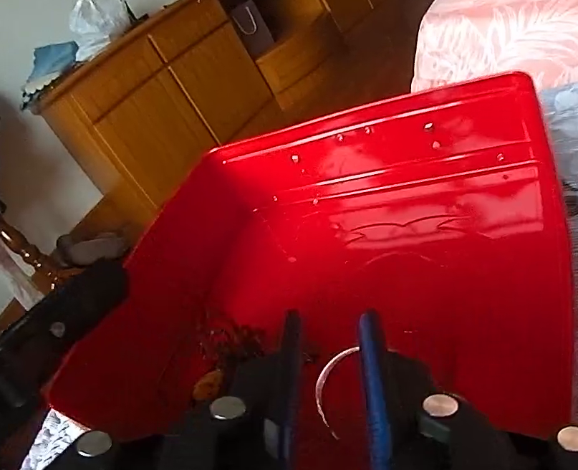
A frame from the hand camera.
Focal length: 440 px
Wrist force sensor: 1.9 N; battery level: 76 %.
<question>what depth is the spot at (x=94, y=312) at
Tell me briefly.</question>
<answer>Approximately 14.6 cm.</answer>
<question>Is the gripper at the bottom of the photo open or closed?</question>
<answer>It is open.</answer>
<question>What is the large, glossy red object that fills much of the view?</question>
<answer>A plastic bin.</answer>
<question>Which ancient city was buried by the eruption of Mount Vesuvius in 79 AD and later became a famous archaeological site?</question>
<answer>The ancient Roman city of Pompeii was buried by that eruption.</answer>
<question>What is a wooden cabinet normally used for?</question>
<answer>Storing household belongings.</answer>
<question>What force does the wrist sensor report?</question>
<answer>1.9 N.</answer>
<question>Give me the range from the camera to the bin located at (x=421, y=180). Tell me briefly.</question>
<answer>It's about 28.8 cm away.</answer>
